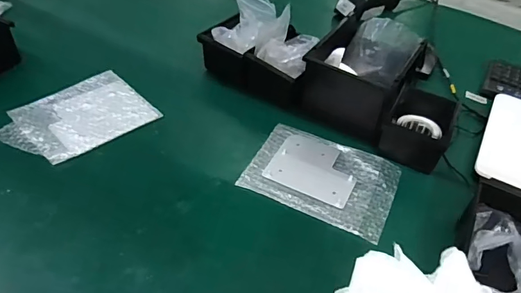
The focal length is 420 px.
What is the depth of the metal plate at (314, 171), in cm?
66.6
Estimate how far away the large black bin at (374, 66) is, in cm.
74.0
